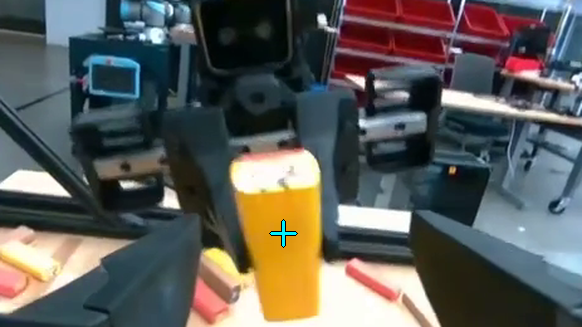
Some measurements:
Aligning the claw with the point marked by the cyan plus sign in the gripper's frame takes 5mm to the left and 7mm down.
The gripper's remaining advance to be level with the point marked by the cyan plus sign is 8mm.
